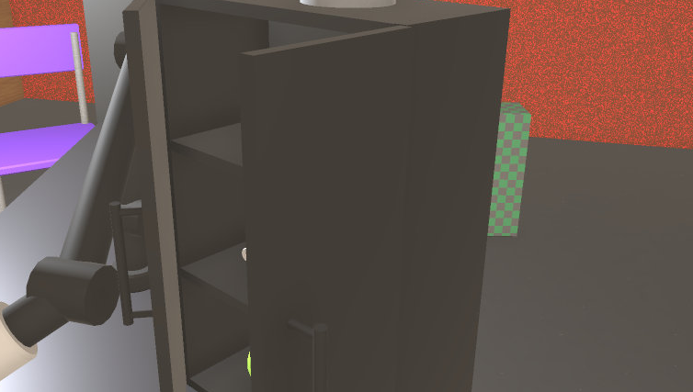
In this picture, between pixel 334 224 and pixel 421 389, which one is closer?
pixel 334 224

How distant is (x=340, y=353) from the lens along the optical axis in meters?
0.582

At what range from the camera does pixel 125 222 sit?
45.16 inches

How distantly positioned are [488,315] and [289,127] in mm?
1995

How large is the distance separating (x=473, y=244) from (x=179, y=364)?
1.314 ft

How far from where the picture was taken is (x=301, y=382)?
0.549 meters

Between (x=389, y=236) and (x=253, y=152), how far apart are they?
0.614ft

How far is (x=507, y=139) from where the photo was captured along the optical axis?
2746mm

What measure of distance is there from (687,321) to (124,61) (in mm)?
2031

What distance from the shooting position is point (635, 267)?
2.676m

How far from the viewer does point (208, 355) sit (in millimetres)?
971

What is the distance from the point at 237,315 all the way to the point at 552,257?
6.570ft

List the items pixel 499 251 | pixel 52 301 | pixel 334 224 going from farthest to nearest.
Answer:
pixel 499 251
pixel 52 301
pixel 334 224

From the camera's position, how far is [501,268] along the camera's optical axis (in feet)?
8.689

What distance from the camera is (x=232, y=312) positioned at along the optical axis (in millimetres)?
986

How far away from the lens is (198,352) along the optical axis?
0.956 metres

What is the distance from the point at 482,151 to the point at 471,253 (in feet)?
0.371

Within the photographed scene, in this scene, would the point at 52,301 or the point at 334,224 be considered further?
the point at 52,301

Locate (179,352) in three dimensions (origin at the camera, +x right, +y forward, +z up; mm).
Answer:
(-211, 871, -198)

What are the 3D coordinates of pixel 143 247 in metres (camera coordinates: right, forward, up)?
(-0.351, 1.192, -0.089)

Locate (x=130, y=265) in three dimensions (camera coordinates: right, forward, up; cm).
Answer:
(-37.4, 118.9, -12.1)

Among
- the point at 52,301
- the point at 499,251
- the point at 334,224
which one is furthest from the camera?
the point at 499,251
